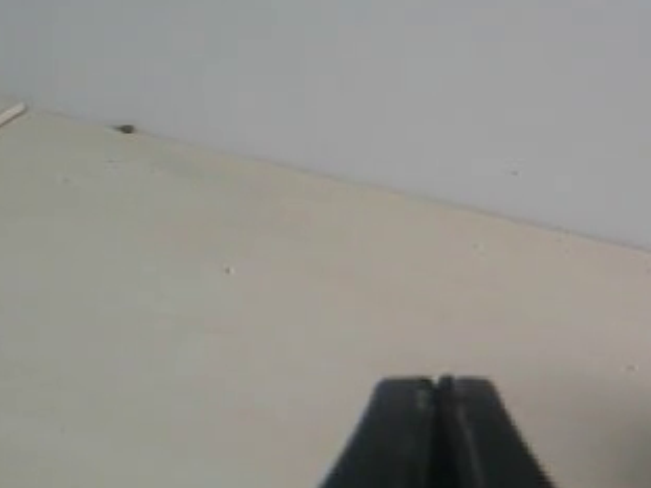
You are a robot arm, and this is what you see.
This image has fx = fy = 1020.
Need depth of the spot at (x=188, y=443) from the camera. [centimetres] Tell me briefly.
Looks like 44.3 cm.

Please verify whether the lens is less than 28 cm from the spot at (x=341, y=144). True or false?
False

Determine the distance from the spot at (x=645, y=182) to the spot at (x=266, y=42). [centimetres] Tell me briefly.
Around 24.7 cm.

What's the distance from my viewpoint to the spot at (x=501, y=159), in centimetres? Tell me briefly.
Looks like 62.7 cm.

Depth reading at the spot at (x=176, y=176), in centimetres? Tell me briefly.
65.6 cm, roughly.

